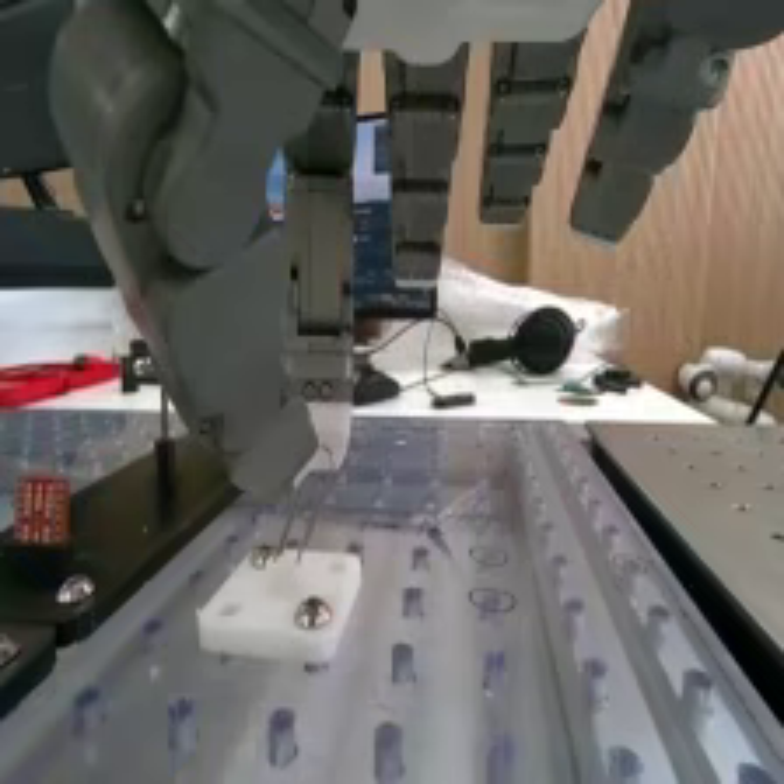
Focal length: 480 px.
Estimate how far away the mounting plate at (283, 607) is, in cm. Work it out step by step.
Actual span: about 4.3 cm
Opposite edges: (201, 607), (351, 607)
Span in pixels = 351 - 201 = 150 px
Distance from the camera = focal length * actual span / span in pixels = 480 * 4.3 / 150 = 13.8 cm
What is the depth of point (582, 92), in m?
2.209
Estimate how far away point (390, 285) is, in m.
0.974
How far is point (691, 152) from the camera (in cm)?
223.0
